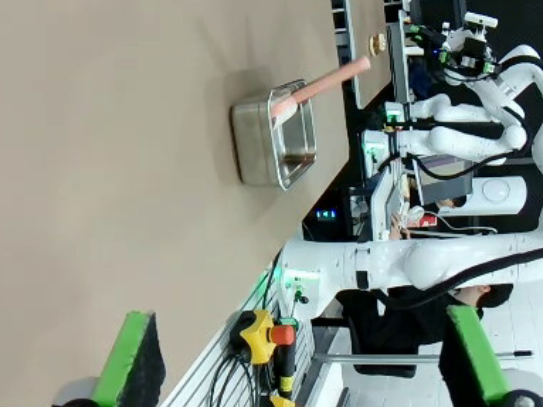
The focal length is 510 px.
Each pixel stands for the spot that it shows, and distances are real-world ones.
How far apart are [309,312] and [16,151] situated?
97.2 centimetres

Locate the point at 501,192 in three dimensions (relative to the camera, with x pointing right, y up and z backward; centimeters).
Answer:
(206.9, 8.9, -433.1)

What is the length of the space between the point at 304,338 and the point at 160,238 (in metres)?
0.95

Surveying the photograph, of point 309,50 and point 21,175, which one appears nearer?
point 21,175

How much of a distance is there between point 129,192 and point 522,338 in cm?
353.5

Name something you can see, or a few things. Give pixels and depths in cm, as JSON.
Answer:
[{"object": "table", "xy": [13, 43], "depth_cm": 30.2}]

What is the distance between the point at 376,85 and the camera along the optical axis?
96.42 inches

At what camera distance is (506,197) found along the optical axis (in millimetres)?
4332

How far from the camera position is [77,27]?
1.183ft

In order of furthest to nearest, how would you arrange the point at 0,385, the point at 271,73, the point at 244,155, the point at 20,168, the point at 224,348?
the point at 224,348 > the point at 271,73 > the point at 244,155 > the point at 20,168 > the point at 0,385

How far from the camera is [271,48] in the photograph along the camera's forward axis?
2.516 ft

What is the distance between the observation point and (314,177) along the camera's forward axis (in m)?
0.94

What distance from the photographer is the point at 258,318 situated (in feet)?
3.10

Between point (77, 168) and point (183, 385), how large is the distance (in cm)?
50.4

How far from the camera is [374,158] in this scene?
224.4cm

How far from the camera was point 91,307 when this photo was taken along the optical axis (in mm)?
372

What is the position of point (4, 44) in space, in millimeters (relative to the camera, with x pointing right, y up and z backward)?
(-175, 101, -294)

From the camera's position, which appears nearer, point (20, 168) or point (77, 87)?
point (20, 168)
